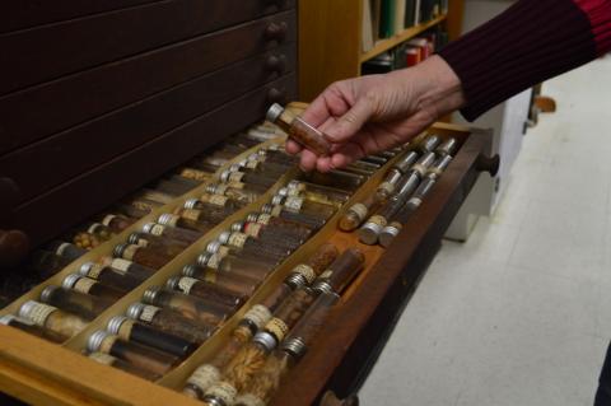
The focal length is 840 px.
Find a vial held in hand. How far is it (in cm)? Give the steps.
Location: (299, 130)
Endpoints: (270, 108), (330, 152)
Apparent span = √((330 − 270)² + (152 − 108)²) = 74 px
Real span ≈ 7.1 cm
Distance from the camera = focal length × real span / apparent span = 840 × 7.1 / 74 = 80.6 cm
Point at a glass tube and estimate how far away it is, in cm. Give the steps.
Location: (131, 353)
Endpoints: (89, 339), (175, 365)
Apparent span = √((175 − 89)² + (365 − 339)²) = 90 px
Real span ≈ 6.8 cm
Distance from the camera = focal length × real span / apparent span = 840 × 6.8 / 90 = 63.5 cm
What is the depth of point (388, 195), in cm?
83.9
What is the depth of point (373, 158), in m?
0.900
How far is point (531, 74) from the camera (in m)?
0.774
